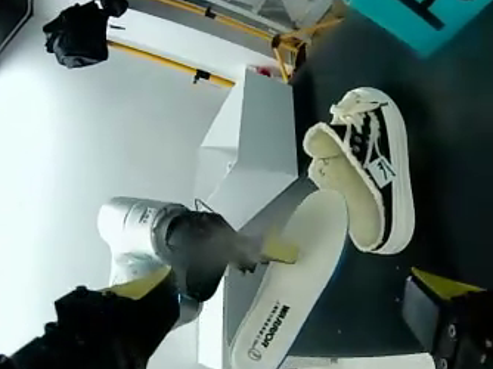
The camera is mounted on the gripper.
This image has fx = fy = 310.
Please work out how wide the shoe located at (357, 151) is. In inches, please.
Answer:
5.1 inches
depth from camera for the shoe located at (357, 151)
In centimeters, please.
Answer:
I'd estimate 37.5 centimeters.
